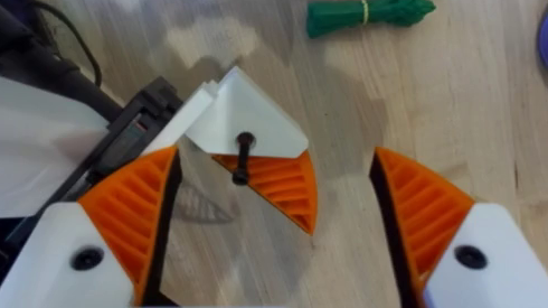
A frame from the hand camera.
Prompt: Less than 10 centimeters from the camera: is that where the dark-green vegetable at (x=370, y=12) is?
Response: no

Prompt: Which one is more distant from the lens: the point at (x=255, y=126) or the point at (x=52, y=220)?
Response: the point at (x=255, y=126)

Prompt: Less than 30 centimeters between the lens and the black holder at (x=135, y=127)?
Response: yes

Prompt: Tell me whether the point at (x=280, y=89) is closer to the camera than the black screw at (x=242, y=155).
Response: no

